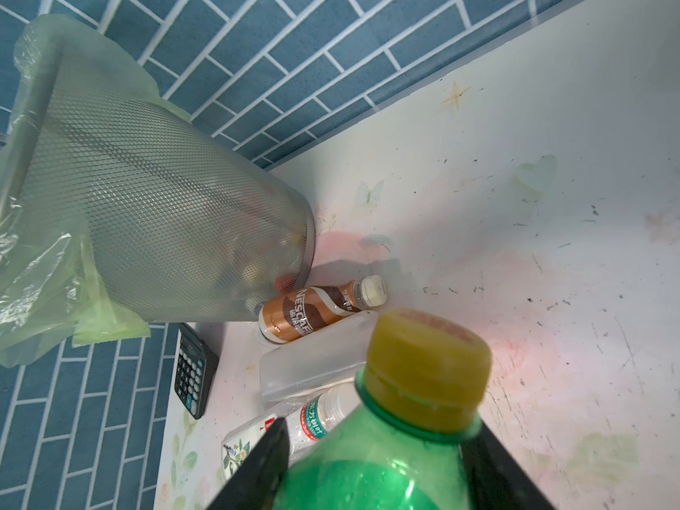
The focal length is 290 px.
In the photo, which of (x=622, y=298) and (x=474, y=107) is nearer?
(x=622, y=298)

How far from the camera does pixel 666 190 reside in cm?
19.1

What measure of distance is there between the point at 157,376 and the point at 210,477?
0.969 ft

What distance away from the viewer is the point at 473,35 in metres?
0.335

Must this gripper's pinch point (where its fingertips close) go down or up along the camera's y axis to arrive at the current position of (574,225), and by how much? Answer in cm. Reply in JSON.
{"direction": "up", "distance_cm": 7.8}

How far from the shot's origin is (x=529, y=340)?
228 mm

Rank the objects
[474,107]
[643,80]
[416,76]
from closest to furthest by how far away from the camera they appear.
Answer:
[643,80] < [474,107] < [416,76]

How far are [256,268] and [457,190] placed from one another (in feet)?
0.840

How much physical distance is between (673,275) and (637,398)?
0.087 m

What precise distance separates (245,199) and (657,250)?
15.25 inches

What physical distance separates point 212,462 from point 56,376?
0.336m

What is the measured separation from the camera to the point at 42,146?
0.739 feet

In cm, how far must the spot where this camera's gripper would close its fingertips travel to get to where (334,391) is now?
22.3

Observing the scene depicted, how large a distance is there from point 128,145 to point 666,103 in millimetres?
439

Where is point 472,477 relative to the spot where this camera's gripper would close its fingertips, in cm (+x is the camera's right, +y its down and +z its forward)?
(2.7, 0.4, -1.8)

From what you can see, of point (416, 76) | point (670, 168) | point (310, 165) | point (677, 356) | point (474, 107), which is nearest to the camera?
point (677, 356)

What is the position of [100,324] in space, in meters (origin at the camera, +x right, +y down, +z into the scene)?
(-0.222, 0.062, 0.296)

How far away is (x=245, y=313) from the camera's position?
16.69 inches

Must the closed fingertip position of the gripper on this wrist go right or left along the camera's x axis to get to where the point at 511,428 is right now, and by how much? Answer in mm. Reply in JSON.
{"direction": "right", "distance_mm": 136}

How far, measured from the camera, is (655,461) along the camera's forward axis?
0.164 metres

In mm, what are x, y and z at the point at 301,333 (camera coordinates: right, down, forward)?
(-44, 90, 352)

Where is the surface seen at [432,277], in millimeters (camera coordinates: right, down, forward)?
(101, 24, 301)

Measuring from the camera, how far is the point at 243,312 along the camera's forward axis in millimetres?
423

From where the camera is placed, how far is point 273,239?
1.260ft

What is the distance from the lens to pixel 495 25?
0.321 metres

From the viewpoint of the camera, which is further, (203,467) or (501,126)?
(203,467)

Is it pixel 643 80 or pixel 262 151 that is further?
pixel 262 151
